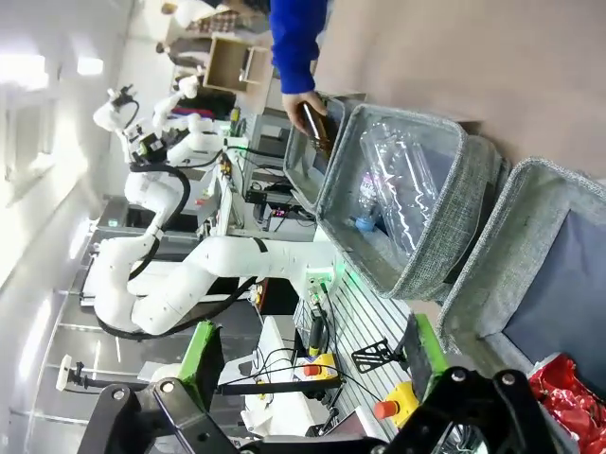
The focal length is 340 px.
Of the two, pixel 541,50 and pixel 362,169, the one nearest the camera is pixel 541,50.
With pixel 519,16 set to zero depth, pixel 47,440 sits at 147.0 cm.
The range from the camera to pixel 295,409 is 92.5 cm.
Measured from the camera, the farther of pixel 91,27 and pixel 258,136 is pixel 91,27.
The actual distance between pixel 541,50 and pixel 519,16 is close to 6.8 cm.
